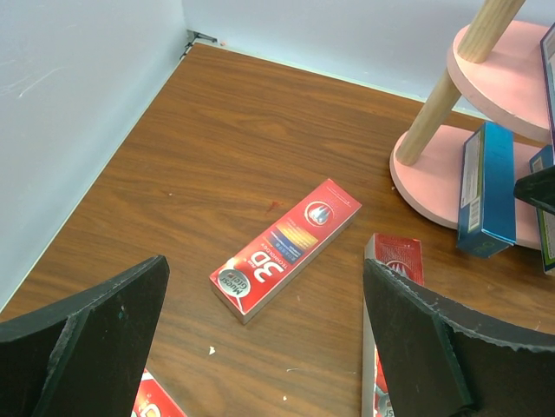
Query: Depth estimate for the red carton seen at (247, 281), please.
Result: 35.2 cm
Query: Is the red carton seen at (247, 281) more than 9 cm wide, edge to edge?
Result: no
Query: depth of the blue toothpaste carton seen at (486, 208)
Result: 38.6 cm
